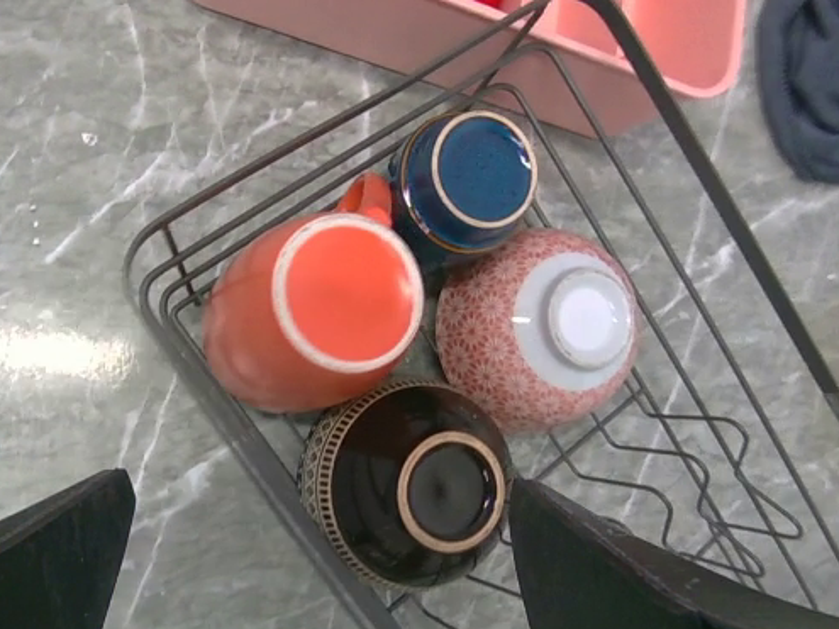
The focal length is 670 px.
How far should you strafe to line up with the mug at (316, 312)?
0.6 cm left
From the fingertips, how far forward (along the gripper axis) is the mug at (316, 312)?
9.5 cm
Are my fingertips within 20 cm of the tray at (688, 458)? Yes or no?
No
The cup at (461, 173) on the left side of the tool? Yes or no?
No
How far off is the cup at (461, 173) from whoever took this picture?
27.9 cm
